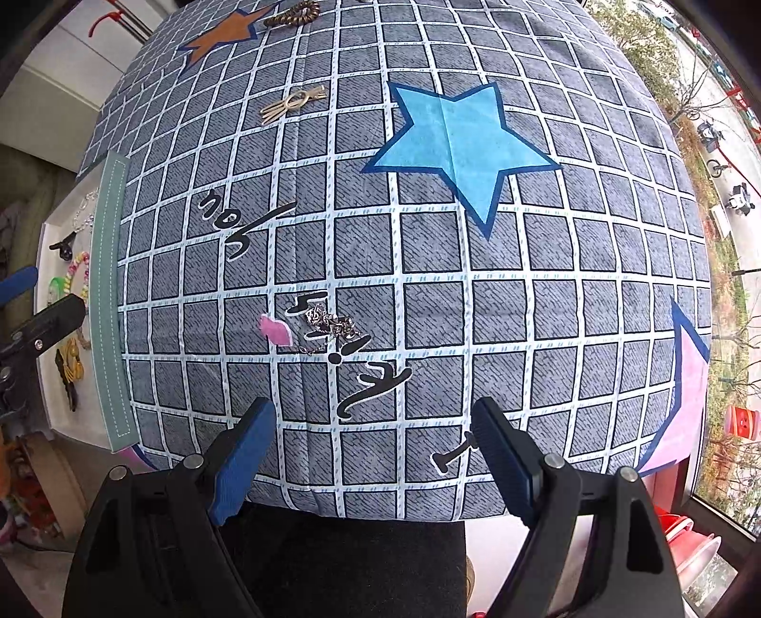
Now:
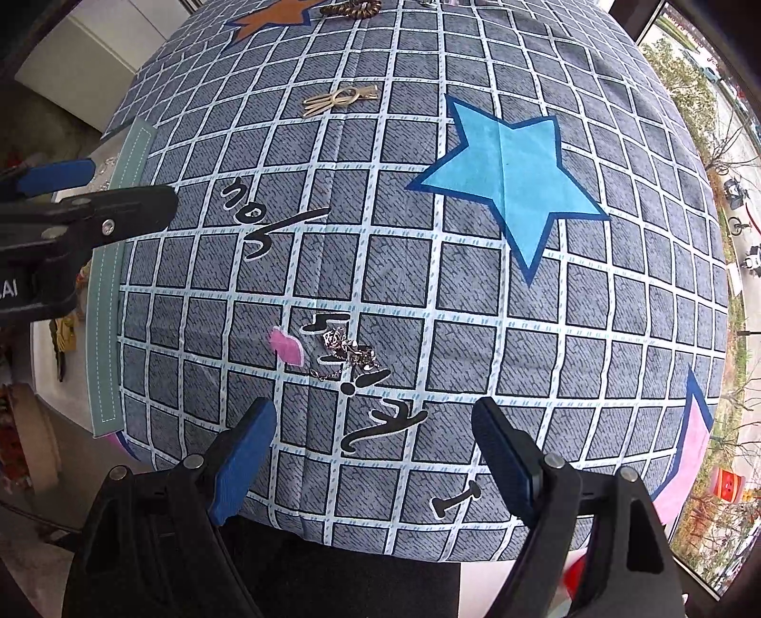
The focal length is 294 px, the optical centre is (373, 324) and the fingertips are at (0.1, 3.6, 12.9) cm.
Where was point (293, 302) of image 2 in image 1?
[275, 290]
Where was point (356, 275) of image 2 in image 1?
[327, 255]
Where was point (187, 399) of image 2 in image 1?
[194, 398]
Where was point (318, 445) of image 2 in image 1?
[317, 417]
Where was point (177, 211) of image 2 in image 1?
[161, 229]
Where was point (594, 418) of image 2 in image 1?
[578, 356]
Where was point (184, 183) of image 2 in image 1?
[163, 203]
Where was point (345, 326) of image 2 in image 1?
[324, 302]
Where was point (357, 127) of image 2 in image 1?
[311, 125]
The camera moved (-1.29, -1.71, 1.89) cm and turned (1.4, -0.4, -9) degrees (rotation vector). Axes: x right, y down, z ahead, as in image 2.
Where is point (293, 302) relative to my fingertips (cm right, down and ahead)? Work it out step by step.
In image 1: (275, 290)
Lens distortion: too large to triangulate
Depth ≈ 19.5 cm
Right of the camera = (x − centre x) × depth / focal length = (293 − 373) × 19.5 / 294 = -5.3 cm
Down from the camera = (y − centre y) × depth / focal length = (302 − 324) × 19.5 / 294 = -1.5 cm
From the fingertips = (right, down, depth) − fingertips = (-5.3, -1.5, 19.5) − (0.1, 3.6, 12.9) = (-5.4, -5.1, 6.6) cm
Between the fingers? no
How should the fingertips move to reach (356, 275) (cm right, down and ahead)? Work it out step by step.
In image 1: (327, 255)
Lens distortion: too large to triangulate
Depth ≈ 19.2 cm
Right of the camera = (x − centre x) × depth / focal length = (356 − 373) × 19.2 / 294 = -1.1 cm
Down from the camera = (y − centre y) × depth / focal length = (275 − 324) × 19.2 / 294 = -3.2 cm
From the fingertips = (right, down, depth) − fingertips = (-1.1, -3.2, 19.2) − (0.1, 3.6, 12.9) = (-1.2, -6.8, 6.3) cm
Between the fingers? no
